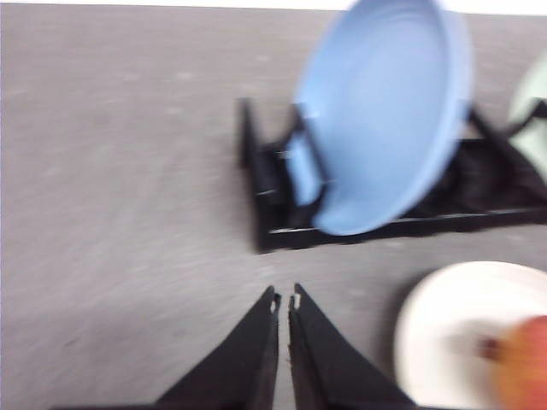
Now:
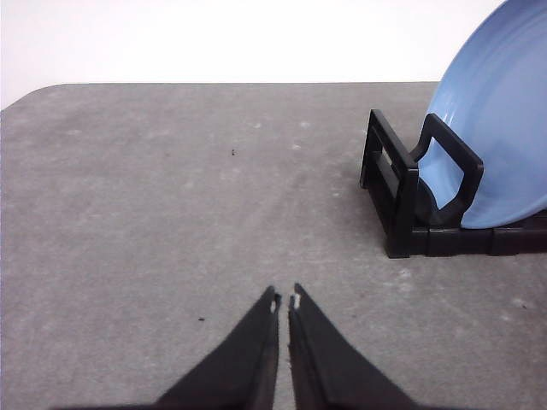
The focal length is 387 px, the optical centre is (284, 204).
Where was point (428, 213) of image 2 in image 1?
[292, 210]
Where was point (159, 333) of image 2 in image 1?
[30, 364]
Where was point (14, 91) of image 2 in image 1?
out of view
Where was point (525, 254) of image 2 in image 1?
[370, 240]
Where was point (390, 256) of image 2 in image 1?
[258, 252]
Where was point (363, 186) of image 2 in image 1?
[242, 166]
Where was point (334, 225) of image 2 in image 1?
[208, 217]
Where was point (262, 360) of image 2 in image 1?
on the gripper
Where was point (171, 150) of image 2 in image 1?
[27, 118]
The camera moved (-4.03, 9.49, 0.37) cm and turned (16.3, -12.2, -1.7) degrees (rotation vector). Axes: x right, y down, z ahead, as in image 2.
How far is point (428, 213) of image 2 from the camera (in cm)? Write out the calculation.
Match in image 1: (292, 210)
Lens distortion: small
Corrected for the turn = (292, 210) rotated by (-16.3, 12.2, 1.7) degrees = (377, 328)
Shift in y = 328 - 213 = 115 px
Pixels from centre = 328 - 204 = 124 px
Depth = (focal length · move down - pixels from centre · move ahead) / shift = (387 · 9.49 - 124 · 0.37) / 115 = (3672.63 - 45.88) / 115 = 3626.75 / 115 = 31.5 cm
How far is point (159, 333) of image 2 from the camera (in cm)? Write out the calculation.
Match in image 1: (30, 364)
Lens distortion: small
Corrected for the turn = (30, 364) rotated by (-16.3, 12.2, 1.7) degrees = (99, 477)
Shift in y = 477 - 333 = 144 px
Pixels from centre = 477 - 204 = 273 px
Depth = (focal length · move down - pixels from centre · move ahead) / shift = (387 · 9.49 - 273 · 0.37) / 144 = (3672.63 - 101.01) / 144 = 3571.62 / 144 = 24.8 cm
